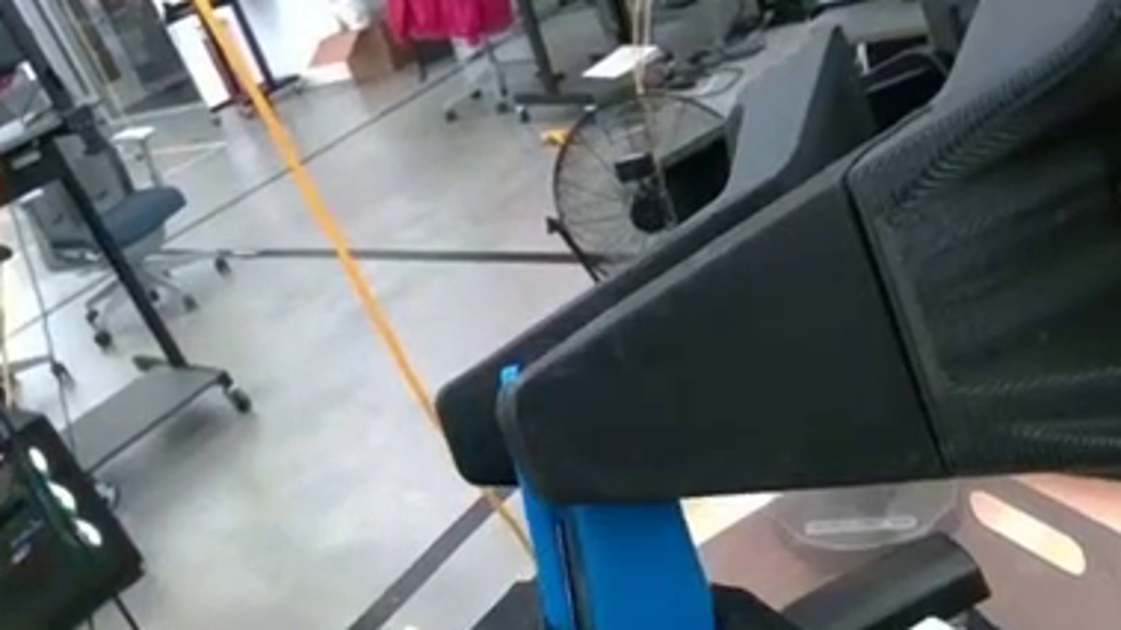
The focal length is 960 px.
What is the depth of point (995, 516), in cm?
41.8
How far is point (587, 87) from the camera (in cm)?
481.3
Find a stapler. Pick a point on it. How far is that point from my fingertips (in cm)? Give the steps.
Where the fingertips would meet: pixel (619, 615), depth ~ 11.0 cm
Stapler: pixel (610, 616), depth ~ 9.2 cm
Forward = object depth - fingertip depth = 9.2 - 11.0 = -1.8 cm
Right of the fingertips ~ -0.2 cm
Down from the fingertips ~ -0.3 cm
Distance = sqrt(forward**2 + right**2 + down**2) = sqrt((-1.8)**2 + (-0.2)**2 + (-0.3)**2) = 1.8 cm
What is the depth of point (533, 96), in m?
4.915
